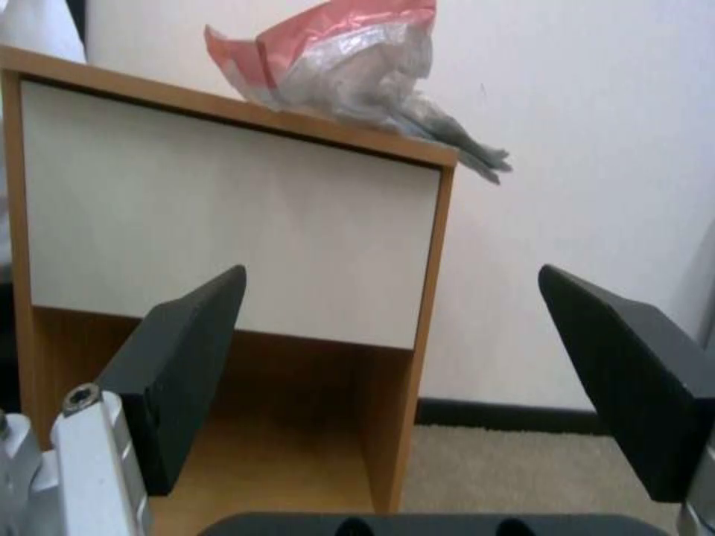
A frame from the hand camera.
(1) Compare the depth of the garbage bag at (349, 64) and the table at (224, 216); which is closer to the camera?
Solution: The garbage bag is in front.
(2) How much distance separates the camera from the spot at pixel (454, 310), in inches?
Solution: About 29.3 in.
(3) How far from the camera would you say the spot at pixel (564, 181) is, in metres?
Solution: About 0.717 m from the camera.
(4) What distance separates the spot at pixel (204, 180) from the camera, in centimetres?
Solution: Roughly 32.1 cm.
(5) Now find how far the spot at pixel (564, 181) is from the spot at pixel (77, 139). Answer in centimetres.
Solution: Somewhere around 76.8 cm.
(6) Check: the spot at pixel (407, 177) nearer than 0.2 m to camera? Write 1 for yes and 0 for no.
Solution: 0
